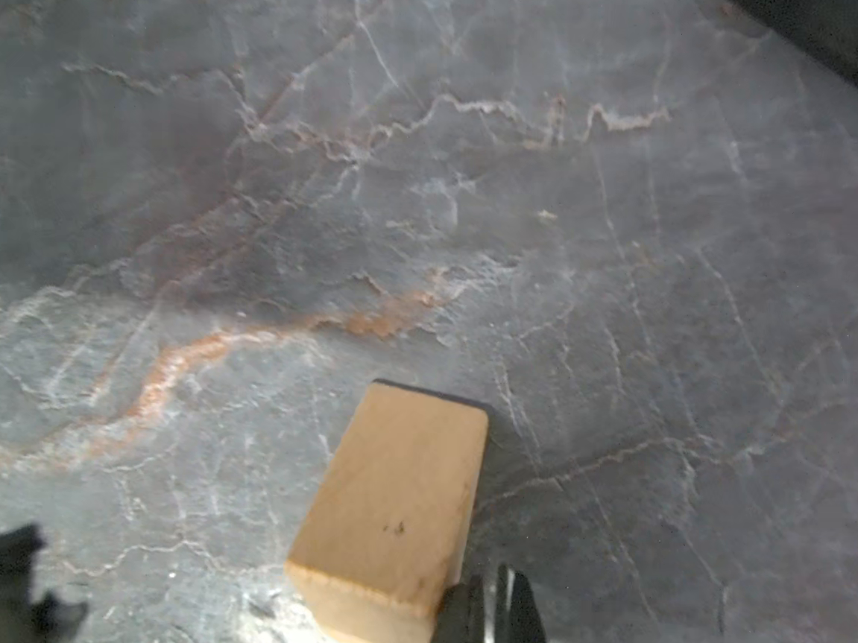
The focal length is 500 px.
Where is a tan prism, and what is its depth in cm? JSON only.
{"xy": [396, 505], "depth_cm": 9.8}
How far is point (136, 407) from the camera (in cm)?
13.1
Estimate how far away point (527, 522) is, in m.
0.113
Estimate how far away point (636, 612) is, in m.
0.109
